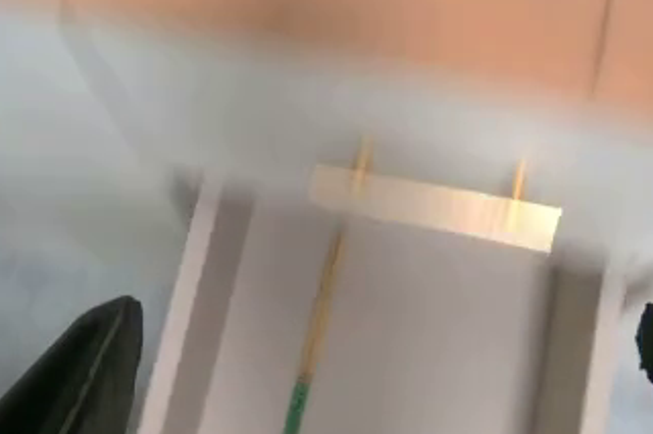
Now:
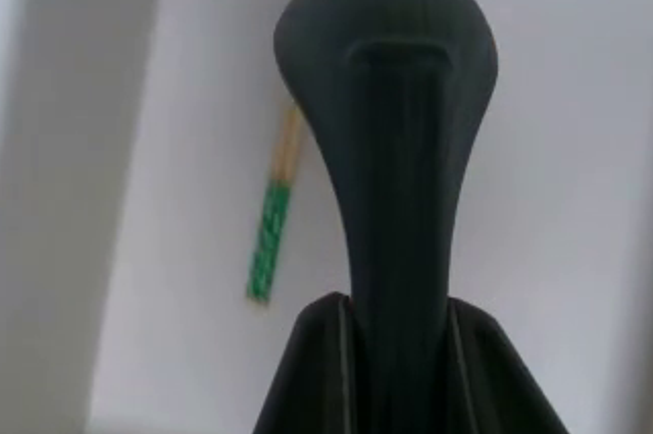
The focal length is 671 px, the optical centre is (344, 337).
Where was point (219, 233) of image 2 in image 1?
[268, 409]
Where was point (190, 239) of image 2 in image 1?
[251, 412]
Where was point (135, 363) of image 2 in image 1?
out of view
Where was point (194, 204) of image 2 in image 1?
[255, 392]
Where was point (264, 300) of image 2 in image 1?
out of view
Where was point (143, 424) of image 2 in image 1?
out of view
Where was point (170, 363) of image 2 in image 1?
out of view
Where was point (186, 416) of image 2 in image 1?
out of view
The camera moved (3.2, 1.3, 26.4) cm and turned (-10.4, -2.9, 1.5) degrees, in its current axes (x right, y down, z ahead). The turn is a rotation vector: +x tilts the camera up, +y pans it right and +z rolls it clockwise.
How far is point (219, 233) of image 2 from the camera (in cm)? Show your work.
Same point in image 1: (268, 409)
Lens distortion: small
Without the rotation = (268, 409) rotated by (10.4, 2.9, -1.5) degrees = (303, 288)
Shift in x = 303 − 219 = 84 px
Pixels from centre = 303 − 344 = -41 px
Depth = (focal length × move right − pixels from centre × move ahead) / shift = (671 × 3.2 − (-41) × 26.4) / 84 = (2147.2 − (-1082.4)) / 84 = 3229.6 / 84 = 38.4 cm
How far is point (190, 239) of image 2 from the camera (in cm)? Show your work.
Same point in image 1: (251, 412)
Lens distortion: small
Without the rotation = (251, 412) rotated by (10.4, 2.9, -1.5) degrees = (286, 292)
Shift in x = 286 − 190 = 96 px
Pixels from centre = 286 − 344 = -58 px
Depth = (focal length × move right − pixels from centre × move ahead) / shift = (671 × 3.2 − (-58) × 26.4) / 96 = (2147.2 − (-1531.2)) / 96 = 3678.4 / 96 = 38.3 cm
